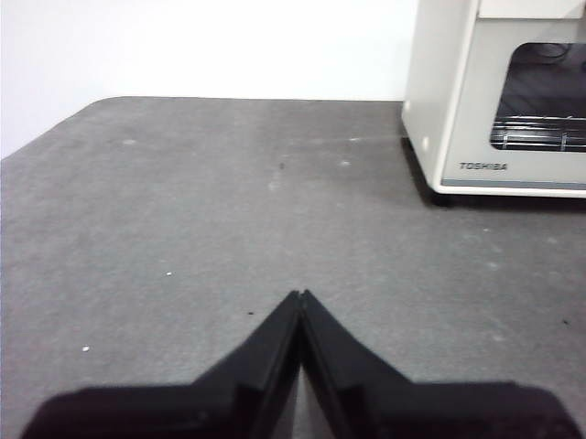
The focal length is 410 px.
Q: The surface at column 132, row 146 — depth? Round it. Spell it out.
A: fifty-four centimetres
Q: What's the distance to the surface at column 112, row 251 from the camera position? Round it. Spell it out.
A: thirty-five centimetres
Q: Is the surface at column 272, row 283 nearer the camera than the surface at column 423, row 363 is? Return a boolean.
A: false
